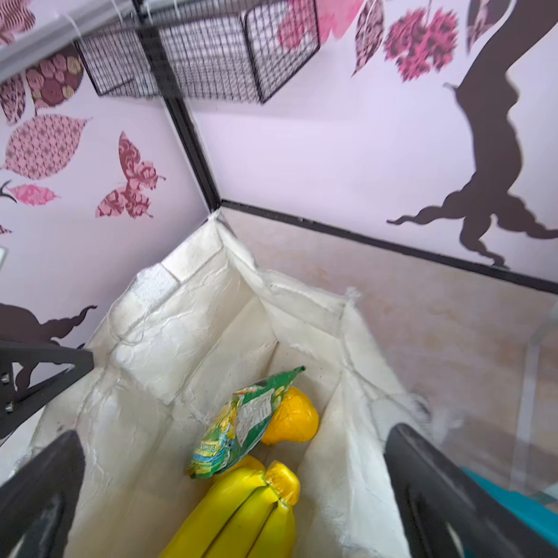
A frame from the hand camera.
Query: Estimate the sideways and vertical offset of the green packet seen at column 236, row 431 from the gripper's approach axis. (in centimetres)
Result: 0.5 centimetres to the right; 21.6 centimetres down.
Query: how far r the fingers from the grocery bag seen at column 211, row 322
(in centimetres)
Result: About 26.4 centimetres.
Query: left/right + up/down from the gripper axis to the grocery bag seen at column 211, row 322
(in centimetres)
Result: 2.2 centimetres to the left; 12.8 centimetres down.
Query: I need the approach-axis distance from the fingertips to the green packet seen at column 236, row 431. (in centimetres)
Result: About 16.6 centimetres.
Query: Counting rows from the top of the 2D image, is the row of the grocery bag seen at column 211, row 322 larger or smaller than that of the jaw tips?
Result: Smaller.
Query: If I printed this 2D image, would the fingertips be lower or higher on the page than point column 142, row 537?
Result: Higher.
